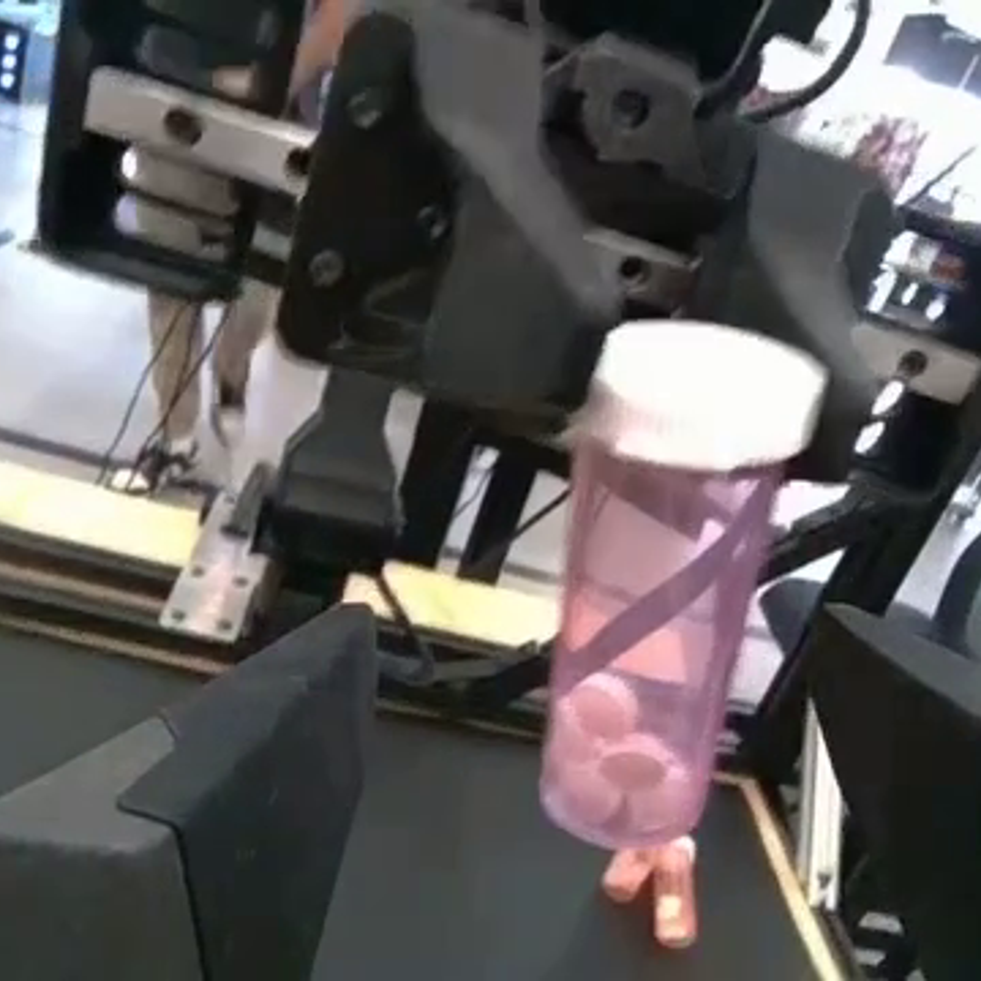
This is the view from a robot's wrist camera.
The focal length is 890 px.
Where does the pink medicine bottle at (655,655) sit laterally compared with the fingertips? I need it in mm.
7mm right, roughly.

